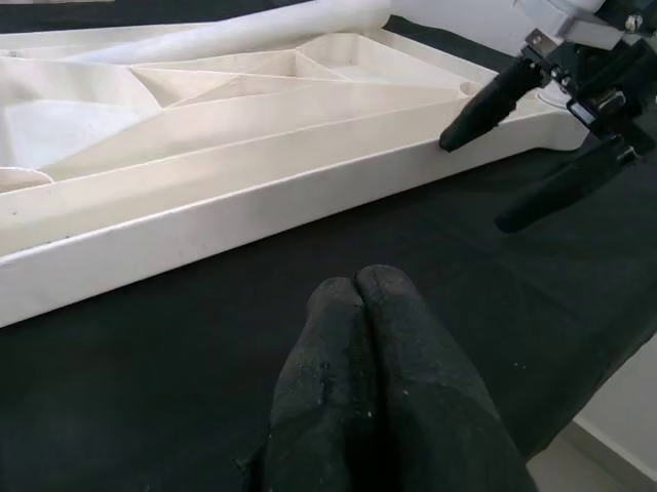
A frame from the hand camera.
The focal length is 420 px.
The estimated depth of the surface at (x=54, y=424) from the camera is 0.147m.
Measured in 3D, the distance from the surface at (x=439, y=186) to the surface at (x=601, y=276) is 0.113m.
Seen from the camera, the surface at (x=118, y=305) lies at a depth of 0.187m.
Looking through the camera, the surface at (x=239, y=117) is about 0.275m away.
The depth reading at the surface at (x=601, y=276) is 0.240m.
